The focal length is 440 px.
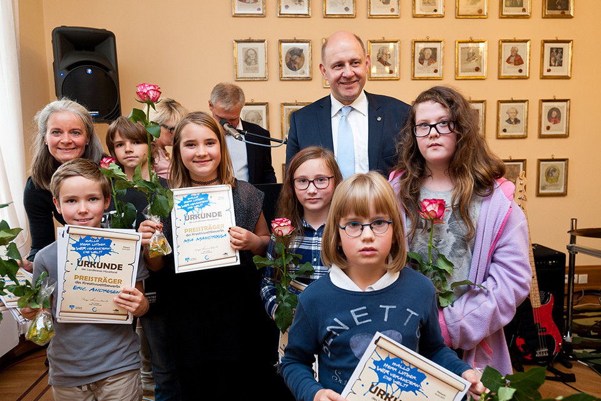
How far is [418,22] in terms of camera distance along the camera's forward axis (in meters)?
4.47

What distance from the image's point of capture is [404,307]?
1.20m

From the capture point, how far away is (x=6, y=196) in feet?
10.3

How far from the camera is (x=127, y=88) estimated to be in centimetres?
432

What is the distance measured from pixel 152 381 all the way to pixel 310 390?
1.96 metres

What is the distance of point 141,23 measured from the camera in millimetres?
4266

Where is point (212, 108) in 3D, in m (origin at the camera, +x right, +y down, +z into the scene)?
(-0.70, -0.73, 3.48)

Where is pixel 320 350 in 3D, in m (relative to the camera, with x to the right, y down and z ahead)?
(0.06, 0.43, 1.27)

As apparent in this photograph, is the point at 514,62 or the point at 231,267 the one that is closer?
the point at 231,267

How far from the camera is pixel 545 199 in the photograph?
15.6ft

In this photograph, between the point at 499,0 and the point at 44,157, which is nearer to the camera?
the point at 44,157

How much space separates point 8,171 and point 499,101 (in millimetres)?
4565

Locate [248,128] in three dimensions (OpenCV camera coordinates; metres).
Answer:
(-0.44, -0.61, 3.71)

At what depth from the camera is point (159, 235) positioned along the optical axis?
5.26ft

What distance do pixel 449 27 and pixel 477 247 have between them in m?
3.71

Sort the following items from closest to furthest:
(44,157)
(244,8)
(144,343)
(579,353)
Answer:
(44,157) < (144,343) < (579,353) < (244,8)

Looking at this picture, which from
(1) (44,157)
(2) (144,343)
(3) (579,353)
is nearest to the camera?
(1) (44,157)

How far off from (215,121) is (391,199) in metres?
0.91

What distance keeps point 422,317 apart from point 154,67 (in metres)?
3.93

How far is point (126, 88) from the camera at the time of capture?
432 cm

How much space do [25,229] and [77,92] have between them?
115cm

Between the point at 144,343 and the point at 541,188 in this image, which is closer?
the point at 144,343

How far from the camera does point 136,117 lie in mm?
1412
